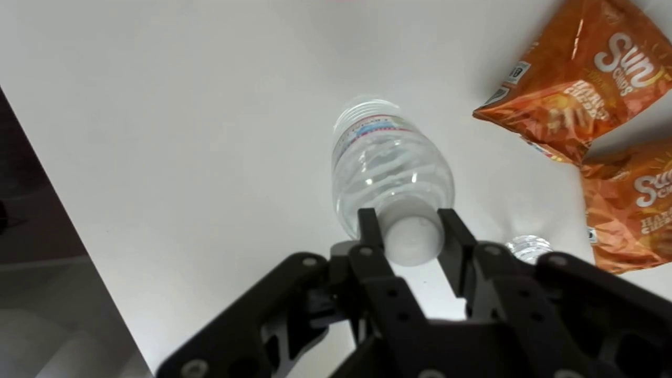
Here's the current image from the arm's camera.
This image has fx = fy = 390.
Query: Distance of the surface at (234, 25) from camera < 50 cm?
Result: Yes.
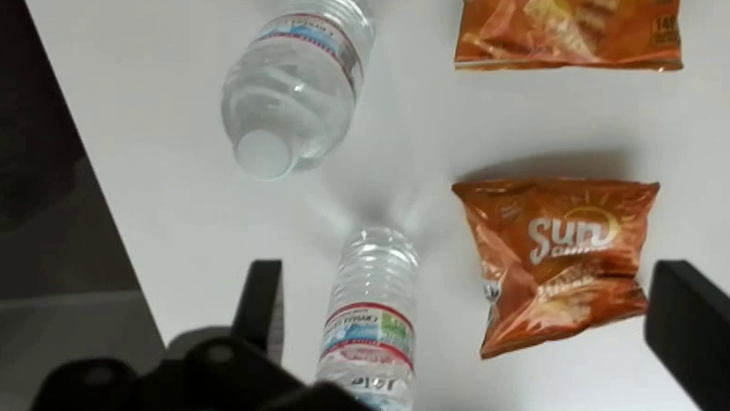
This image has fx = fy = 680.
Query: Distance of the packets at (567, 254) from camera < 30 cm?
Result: No.
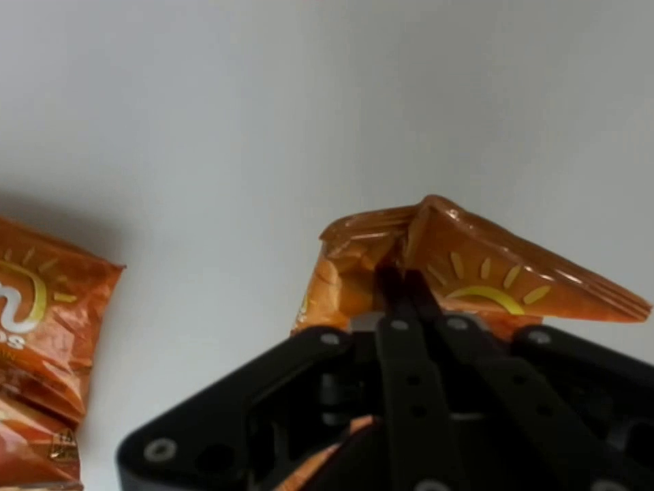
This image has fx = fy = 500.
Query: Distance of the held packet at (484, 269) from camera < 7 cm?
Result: No.
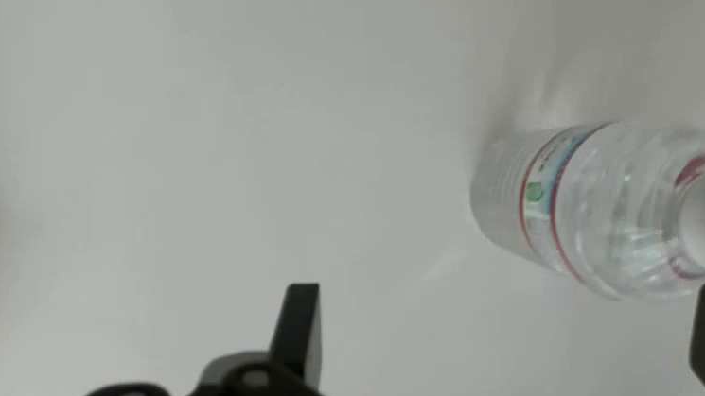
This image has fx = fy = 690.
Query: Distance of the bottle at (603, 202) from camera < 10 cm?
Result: No.
